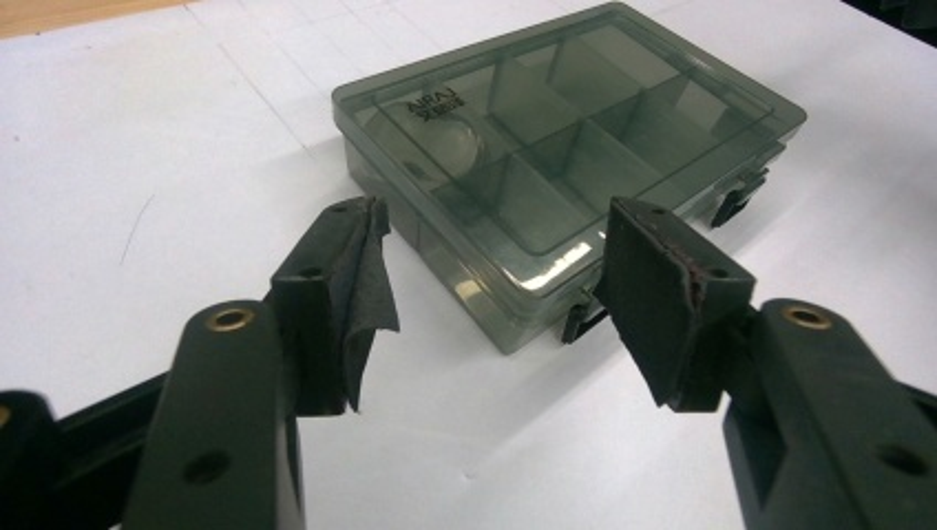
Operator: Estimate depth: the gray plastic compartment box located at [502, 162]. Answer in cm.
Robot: ~20.5 cm
